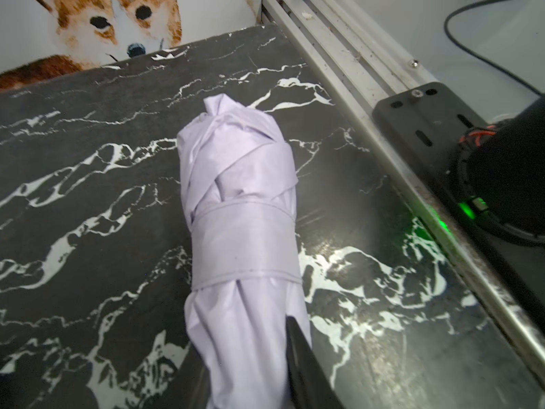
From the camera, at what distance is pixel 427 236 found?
0.159 metres

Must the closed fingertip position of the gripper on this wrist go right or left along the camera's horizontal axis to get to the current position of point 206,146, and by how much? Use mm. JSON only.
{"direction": "left", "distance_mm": 21}

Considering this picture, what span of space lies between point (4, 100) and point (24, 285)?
16.9 centimetres

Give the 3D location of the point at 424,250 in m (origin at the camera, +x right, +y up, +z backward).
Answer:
(0.095, -0.027, -0.155)

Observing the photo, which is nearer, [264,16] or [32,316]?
[32,316]

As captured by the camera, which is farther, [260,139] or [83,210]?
[83,210]

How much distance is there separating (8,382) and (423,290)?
0.756ft

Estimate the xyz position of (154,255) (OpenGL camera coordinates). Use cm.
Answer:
(-7.5, -3.0, -13.8)

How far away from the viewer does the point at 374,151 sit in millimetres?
186

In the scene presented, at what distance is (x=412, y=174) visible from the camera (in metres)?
0.175

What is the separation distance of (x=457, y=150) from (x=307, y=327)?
165 millimetres

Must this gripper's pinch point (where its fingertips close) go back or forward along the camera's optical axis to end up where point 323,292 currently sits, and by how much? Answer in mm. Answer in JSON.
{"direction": "forward", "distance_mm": 43}

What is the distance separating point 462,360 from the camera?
0.131m

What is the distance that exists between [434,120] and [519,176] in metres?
0.072

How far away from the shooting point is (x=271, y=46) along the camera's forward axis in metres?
0.233

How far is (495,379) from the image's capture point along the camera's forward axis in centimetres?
13.0

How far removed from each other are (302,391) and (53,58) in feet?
1.186

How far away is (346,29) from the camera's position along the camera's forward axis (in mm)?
247

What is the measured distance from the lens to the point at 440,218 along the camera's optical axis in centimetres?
16.2

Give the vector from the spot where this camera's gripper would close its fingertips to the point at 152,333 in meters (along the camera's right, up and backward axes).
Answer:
(-0.058, -0.018, -0.026)

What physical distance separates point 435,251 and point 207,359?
149mm

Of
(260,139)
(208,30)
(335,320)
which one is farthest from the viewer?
(208,30)

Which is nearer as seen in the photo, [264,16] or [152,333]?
[152,333]

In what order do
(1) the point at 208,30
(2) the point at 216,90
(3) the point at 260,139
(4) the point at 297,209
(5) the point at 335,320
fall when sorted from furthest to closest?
(1) the point at 208,30
(2) the point at 216,90
(4) the point at 297,209
(5) the point at 335,320
(3) the point at 260,139

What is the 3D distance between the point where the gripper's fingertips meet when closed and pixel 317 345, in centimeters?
5.0

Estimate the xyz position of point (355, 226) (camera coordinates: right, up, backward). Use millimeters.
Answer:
(54, -13, -158)

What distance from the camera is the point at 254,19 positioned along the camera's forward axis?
0.284m
